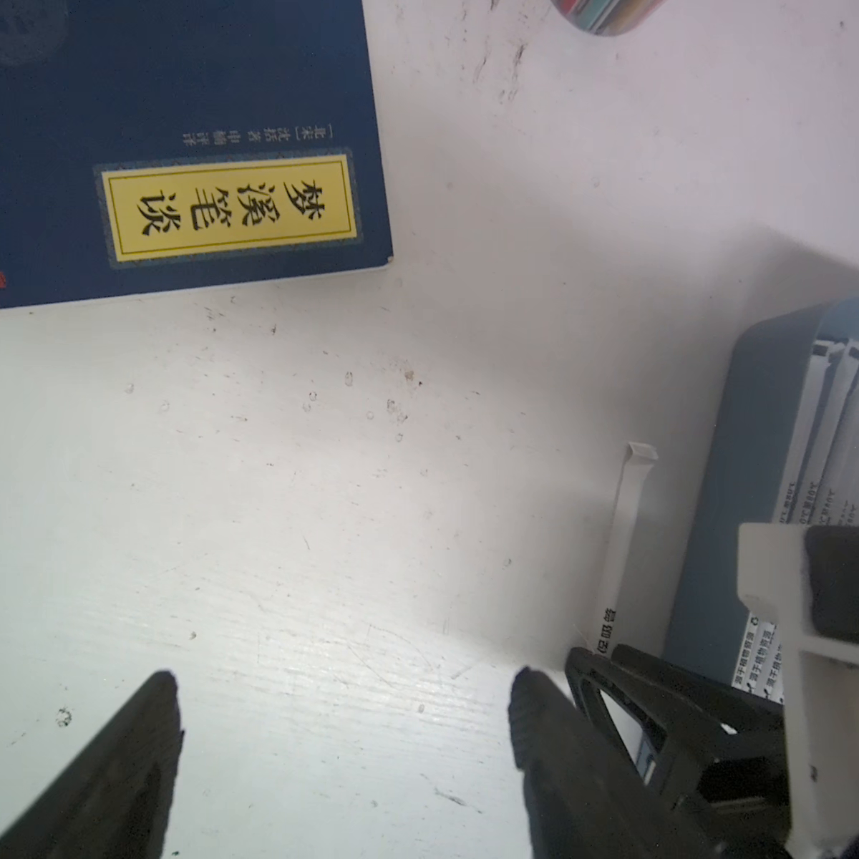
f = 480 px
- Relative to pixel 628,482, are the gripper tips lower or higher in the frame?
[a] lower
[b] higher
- a
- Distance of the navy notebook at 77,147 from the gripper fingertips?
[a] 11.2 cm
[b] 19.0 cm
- b
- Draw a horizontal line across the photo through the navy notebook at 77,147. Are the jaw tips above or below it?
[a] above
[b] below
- b
